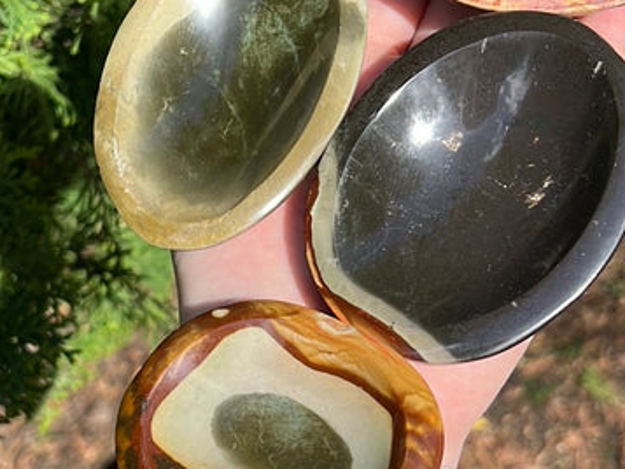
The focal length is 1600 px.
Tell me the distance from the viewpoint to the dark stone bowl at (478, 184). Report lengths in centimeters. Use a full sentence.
The dark stone bowl at (478, 184) is at a depth of 38.3 centimeters.
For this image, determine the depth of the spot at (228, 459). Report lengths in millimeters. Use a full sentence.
Measured from the camera, the spot at (228, 459) is 360 millimeters away.
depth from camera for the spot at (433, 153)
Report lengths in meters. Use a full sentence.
In camera coordinates, the spot at (433, 153) has a depth of 0.384 meters.
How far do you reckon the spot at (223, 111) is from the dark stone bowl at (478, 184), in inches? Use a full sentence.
In the real scene, the spot at (223, 111) and the dark stone bowl at (478, 184) are separated by 2.5 inches, point to point.
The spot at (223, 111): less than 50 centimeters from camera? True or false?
true
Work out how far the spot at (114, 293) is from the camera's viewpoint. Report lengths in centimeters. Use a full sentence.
Along the camera's viewing axis, the spot at (114, 293) is 49.1 centimeters out.
